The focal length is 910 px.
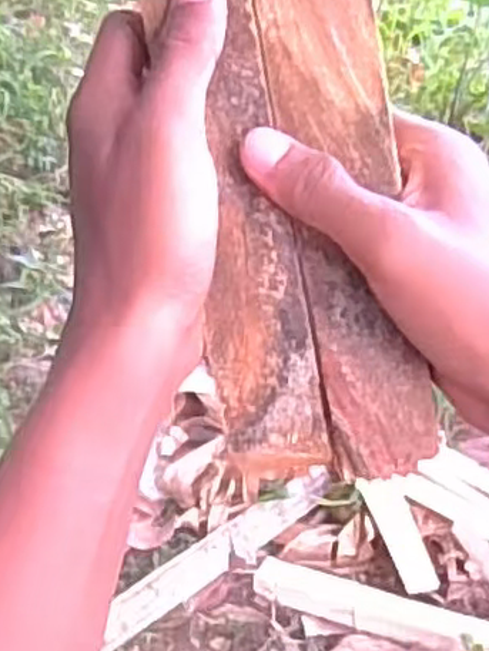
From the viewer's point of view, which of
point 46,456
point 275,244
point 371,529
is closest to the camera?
point 46,456

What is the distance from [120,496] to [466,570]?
781 mm

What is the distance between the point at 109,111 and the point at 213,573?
2.592 ft

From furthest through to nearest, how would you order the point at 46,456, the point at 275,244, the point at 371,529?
the point at 371,529 > the point at 275,244 > the point at 46,456

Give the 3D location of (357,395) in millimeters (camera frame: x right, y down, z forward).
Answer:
(39, 25, 321)

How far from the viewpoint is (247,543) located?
1.045 meters

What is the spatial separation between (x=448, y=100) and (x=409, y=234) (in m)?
1.545

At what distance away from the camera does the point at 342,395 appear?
320 mm

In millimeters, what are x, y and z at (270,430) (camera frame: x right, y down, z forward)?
(9, 38, 327)

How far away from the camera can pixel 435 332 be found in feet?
0.948

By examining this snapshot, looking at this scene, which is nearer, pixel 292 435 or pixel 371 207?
pixel 371 207

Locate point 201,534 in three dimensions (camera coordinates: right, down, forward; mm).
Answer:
(-51, 248, 1068)

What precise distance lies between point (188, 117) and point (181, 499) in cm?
84.8

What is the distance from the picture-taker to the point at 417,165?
1.023ft

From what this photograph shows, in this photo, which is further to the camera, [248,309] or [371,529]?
[371,529]

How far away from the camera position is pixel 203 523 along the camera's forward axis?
1075mm

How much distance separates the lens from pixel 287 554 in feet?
3.401

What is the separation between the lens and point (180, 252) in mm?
287

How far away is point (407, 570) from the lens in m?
0.985

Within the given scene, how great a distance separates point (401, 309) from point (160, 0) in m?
0.131

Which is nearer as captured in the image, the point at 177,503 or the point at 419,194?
the point at 419,194

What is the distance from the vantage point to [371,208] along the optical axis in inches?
11.27

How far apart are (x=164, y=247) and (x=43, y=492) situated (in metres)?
0.086
